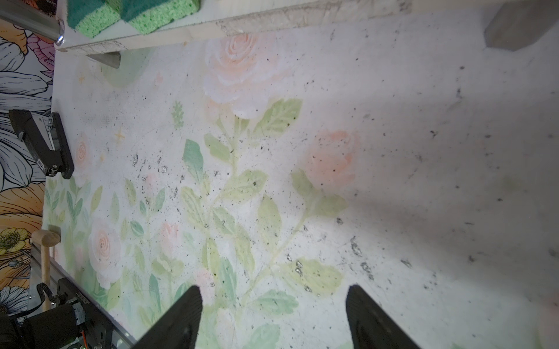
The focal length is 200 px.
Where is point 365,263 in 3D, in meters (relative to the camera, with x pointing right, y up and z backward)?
(0.070, -0.056, -0.149)

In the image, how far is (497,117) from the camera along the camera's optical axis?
4.64 inches

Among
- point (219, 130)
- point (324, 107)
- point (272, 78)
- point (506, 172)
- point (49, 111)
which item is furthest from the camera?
point (49, 111)

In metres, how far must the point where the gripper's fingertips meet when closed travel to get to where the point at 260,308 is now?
0.117

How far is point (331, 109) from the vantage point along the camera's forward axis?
16.2 cm

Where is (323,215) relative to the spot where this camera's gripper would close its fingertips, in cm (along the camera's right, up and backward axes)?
(4.2, 2.6, -7.0)

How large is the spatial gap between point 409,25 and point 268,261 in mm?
208

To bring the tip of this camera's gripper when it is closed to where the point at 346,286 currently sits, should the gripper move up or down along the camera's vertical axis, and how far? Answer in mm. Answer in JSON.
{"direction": "down", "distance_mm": 25}

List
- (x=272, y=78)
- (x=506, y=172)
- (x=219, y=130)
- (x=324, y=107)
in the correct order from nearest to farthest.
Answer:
(x=506, y=172) < (x=324, y=107) < (x=272, y=78) < (x=219, y=130)

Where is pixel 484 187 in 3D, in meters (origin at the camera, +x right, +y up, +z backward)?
(0.130, -0.001, -0.120)

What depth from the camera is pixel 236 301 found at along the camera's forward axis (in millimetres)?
205

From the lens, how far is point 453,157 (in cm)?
12.7

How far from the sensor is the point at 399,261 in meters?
0.139

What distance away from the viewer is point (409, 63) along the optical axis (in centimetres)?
13.8

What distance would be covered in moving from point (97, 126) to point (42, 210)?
0.337 meters

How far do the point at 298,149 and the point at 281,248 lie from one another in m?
0.086

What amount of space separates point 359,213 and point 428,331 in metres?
0.083

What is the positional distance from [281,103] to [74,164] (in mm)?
456

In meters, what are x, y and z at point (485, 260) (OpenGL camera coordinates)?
(0.129, -0.043, -0.119)

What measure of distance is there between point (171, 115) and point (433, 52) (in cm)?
27.1

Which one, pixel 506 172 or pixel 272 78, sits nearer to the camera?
pixel 506 172

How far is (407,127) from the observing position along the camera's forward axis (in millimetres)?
138

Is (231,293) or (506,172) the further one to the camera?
(231,293)

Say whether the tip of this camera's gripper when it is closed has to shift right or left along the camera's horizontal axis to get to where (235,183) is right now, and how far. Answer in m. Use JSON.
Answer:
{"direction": "left", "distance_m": 0.039}

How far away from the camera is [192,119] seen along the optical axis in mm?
237

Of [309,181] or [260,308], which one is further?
[260,308]

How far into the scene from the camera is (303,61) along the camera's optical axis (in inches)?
6.84
